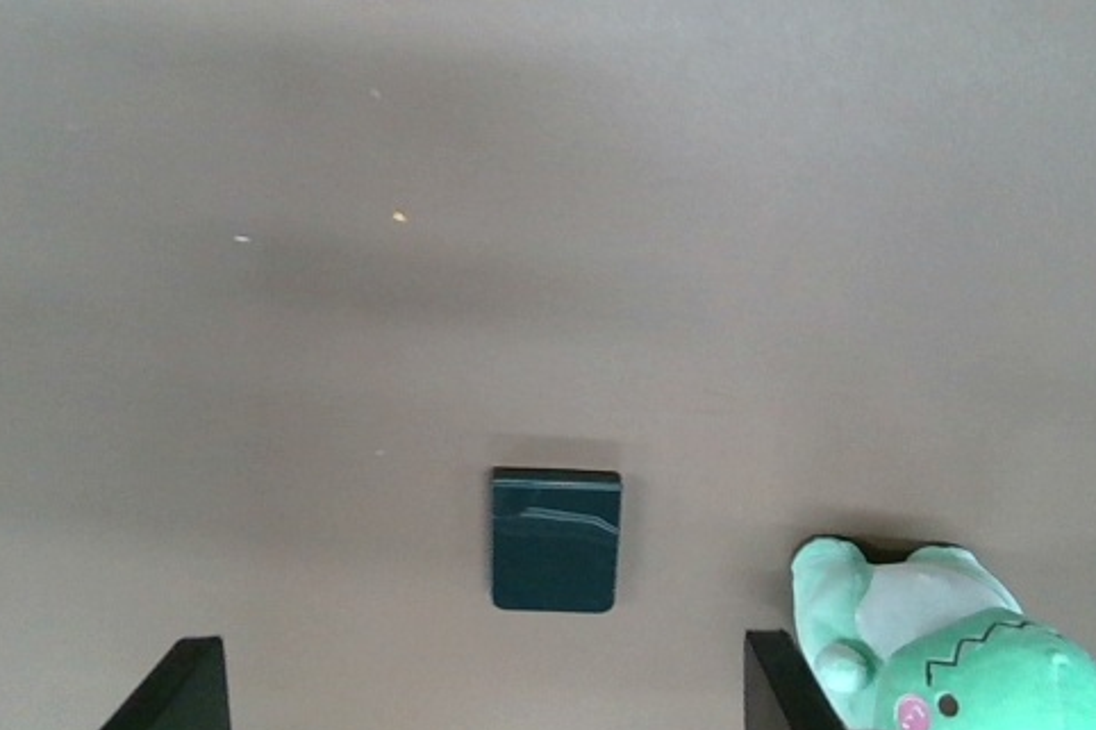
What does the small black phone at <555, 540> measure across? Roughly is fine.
About 7 cm, judging by the image.
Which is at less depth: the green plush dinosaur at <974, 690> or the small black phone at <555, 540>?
The green plush dinosaur sits closer.
